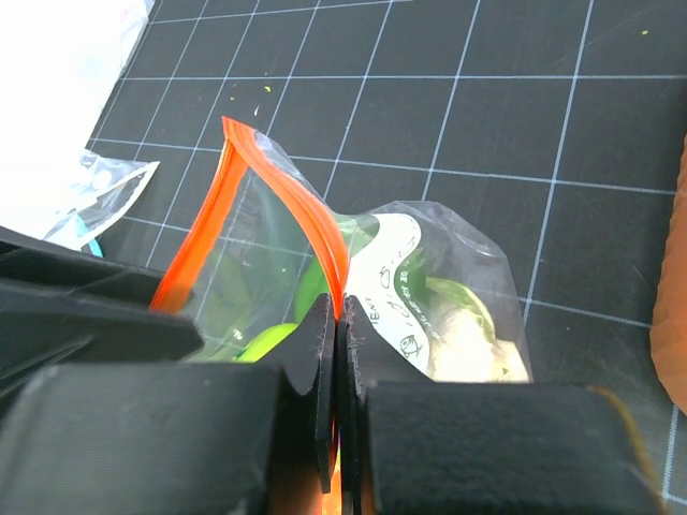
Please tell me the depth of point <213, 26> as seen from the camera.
Looks like 60.6 centimeters.
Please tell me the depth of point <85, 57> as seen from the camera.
Looks like 60.1 centimeters.
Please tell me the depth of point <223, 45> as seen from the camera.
Looks like 58.3 centimeters.
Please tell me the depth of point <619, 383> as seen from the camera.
Looks like 29.8 centimeters.
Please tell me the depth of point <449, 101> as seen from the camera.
Looks like 42.2 centimeters.
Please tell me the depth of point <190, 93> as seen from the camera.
Looks like 57.6 centimeters.
